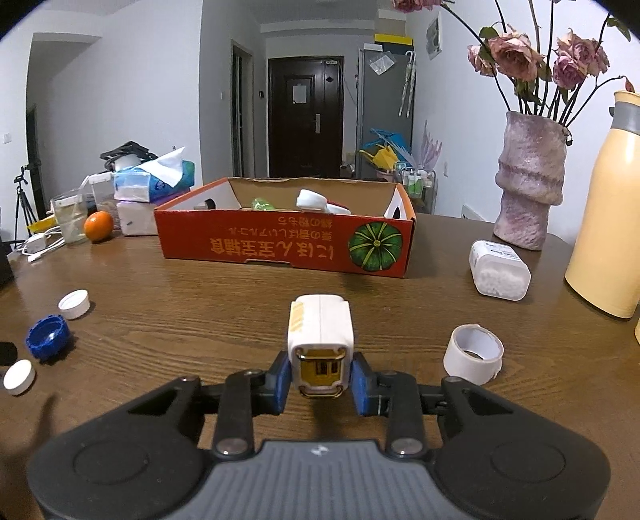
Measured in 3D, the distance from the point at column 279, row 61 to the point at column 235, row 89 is 121.3 cm.
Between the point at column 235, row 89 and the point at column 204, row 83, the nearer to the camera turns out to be the point at column 204, row 83.
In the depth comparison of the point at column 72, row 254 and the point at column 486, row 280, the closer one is the point at column 486, row 280.
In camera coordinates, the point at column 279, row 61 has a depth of 351.4 cm.
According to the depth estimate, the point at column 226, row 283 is 31.3 cm from the camera.
